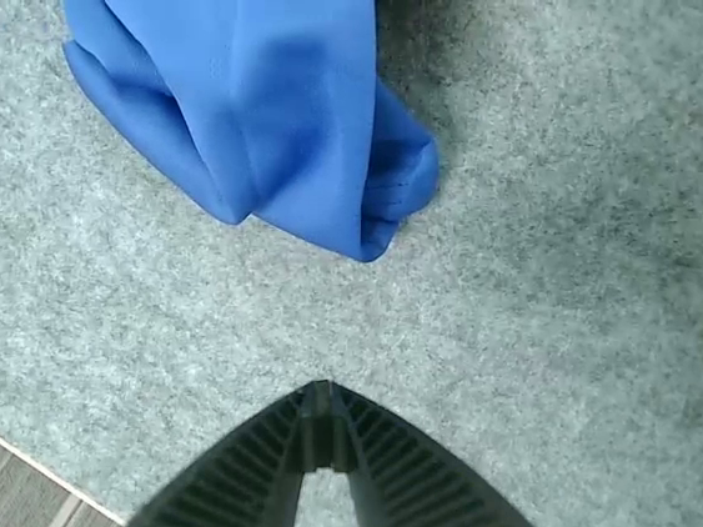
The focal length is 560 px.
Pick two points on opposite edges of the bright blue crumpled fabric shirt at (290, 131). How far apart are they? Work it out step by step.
Actual size ≈ 11.5 cm
Edges: (119, 131), (426, 131)
Size in the image = 426 - 119 = 307 px
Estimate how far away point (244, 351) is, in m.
0.25
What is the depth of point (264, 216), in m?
0.22
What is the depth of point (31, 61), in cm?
23.1
